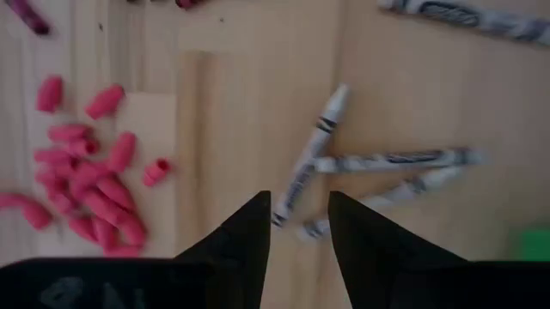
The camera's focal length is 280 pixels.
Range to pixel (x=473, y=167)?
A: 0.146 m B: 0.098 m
A: 0.146 m

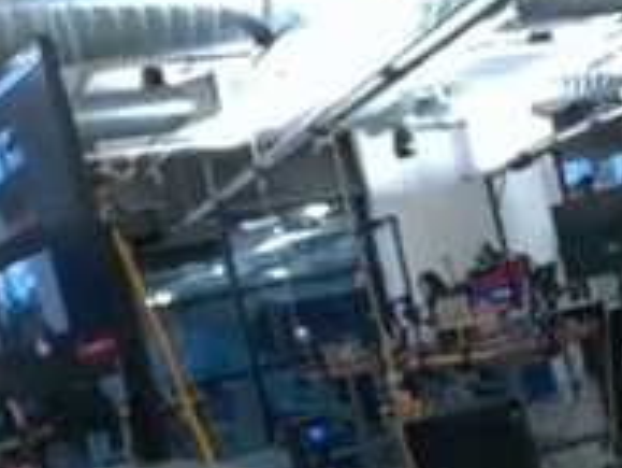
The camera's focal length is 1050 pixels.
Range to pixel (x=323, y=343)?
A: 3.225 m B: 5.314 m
B: 5.314 m

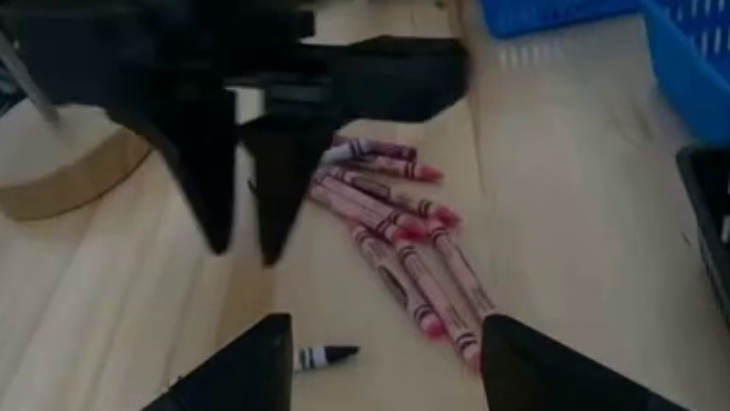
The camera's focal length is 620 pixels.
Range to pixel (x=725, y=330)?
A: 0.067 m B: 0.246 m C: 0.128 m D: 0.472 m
B: 0.246 m

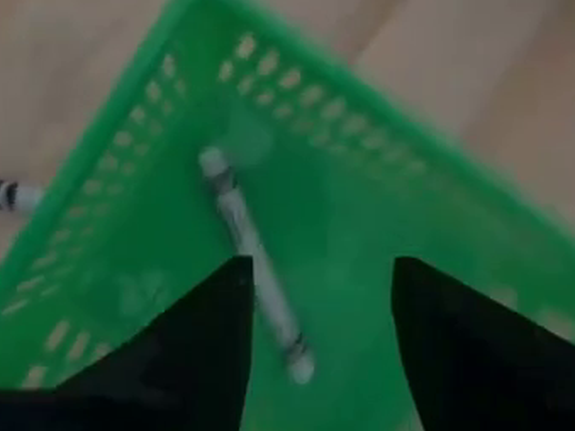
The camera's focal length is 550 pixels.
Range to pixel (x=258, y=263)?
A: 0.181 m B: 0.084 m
A: 0.181 m

